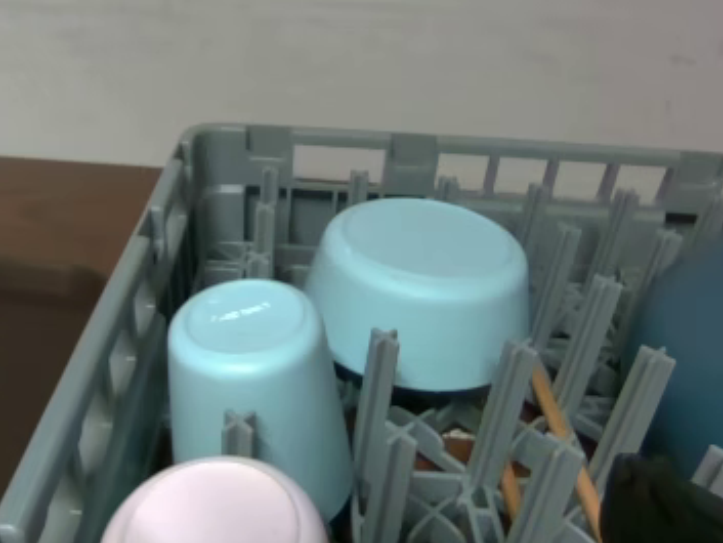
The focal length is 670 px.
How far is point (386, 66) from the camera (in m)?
0.56
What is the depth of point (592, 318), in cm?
30.9
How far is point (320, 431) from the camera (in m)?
0.24
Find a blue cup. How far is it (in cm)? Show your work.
Position in the image: (250, 351)
Endpoints: (170, 406), (338, 396)
Apparent size = √((338 - 170)² + (406 - 396)²) = 168 px
Physical size ≈ 6.1 cm
Depth = focal length × physical size / apparent size = 670 × 6.1 / 168 = 24.3 cm
